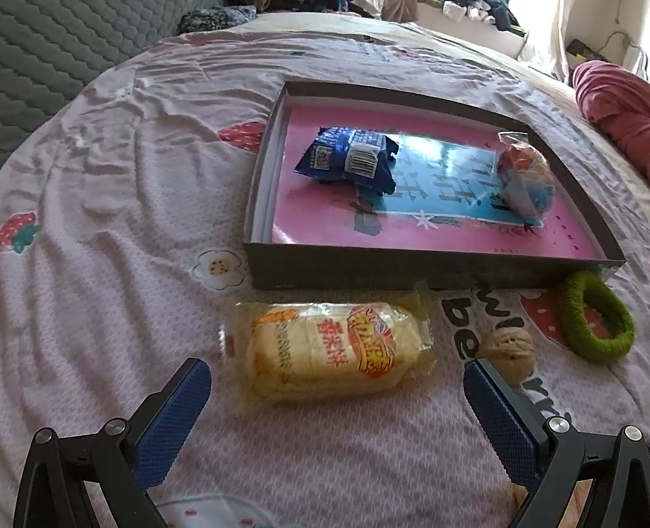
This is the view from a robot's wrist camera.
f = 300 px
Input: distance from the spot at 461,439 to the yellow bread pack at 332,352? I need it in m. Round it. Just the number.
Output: 0.08
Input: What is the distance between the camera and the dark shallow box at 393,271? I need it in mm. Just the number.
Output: 160
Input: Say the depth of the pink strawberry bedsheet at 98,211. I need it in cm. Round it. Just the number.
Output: 19
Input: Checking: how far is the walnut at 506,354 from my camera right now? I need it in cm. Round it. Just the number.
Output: 13
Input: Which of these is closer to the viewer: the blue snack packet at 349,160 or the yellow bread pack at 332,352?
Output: yellow bread pack
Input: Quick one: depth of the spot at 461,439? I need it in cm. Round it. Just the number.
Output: 12
